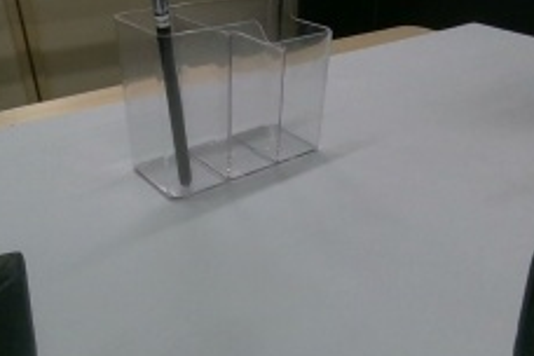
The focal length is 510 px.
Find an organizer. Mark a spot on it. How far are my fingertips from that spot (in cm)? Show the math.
Where the fingertips would meet: at (266, 270), depth ≈ 11.4 cm
Organizer: at (251, 55), depth ≈ 29.5 cm
Ahead = object depth − fingertip depth = 29.5 − 11.4 = 18.1 cm
Right of the fingertips ≈ 0.7 cm
Down from the fingertips ≈ -11.3 cm
Total distance = √(ahead² + right² + down²) = √(18.1² + 0.7² + (-11.3)²) = 21.3 cm
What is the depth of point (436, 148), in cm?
37.6
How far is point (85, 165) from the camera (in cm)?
36.0
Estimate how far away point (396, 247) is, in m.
0.28
